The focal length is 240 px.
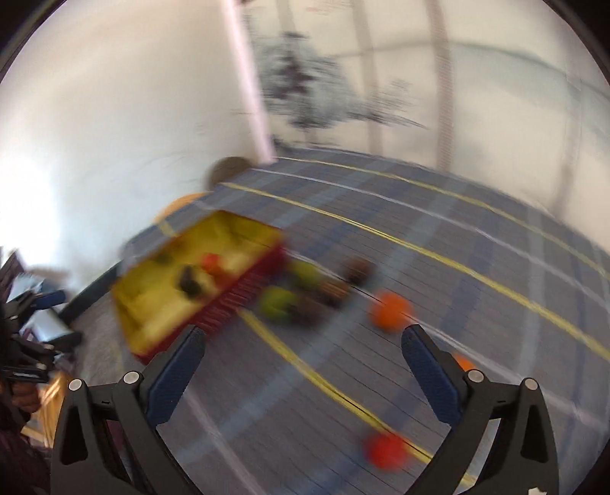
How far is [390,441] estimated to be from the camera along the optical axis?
128mm

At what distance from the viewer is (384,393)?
0.554 feet

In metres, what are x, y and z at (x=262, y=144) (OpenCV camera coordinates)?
(-0.333, -0.955, 1.797)

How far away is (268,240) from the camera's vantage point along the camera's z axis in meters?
0.33

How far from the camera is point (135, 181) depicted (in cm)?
128.0

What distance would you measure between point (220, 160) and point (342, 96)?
1.04 metres

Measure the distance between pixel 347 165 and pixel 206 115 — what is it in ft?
4.67

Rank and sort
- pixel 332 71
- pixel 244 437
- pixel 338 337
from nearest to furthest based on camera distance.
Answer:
pixel 244 437, pixel 338 337, pixel 332 71

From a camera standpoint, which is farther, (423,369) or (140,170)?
(140,170)

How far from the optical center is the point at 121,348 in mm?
247

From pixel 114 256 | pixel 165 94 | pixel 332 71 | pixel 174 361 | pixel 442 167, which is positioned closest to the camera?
pixel 174 361

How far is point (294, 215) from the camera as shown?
418mm

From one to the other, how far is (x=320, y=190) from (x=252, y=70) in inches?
63.02

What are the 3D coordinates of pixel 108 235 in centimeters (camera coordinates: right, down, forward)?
(-141.6, -16.7, 127.9)

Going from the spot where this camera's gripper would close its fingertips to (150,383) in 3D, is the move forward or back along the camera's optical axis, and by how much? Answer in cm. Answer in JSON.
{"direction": "back", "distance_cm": 7.0}

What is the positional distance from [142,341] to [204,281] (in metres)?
0.13

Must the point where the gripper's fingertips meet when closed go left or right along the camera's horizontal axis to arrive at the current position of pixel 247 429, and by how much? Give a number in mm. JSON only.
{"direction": "left", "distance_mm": 49}

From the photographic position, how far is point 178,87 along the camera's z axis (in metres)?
1.15

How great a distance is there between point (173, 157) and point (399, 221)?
5.400 feet

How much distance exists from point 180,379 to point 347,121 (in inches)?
54.45

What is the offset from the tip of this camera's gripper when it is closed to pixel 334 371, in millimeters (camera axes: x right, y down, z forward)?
(28, 67, 66)

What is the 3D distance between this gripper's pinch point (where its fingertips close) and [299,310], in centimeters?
9.7

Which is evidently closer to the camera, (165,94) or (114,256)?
(165,94)

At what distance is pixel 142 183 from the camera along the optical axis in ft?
4.34

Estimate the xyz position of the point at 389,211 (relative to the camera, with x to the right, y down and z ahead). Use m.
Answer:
(0.151, -0.082, 0.383)

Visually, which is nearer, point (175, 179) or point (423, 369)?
point (423, 369)

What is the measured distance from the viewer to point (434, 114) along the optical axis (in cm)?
67.1
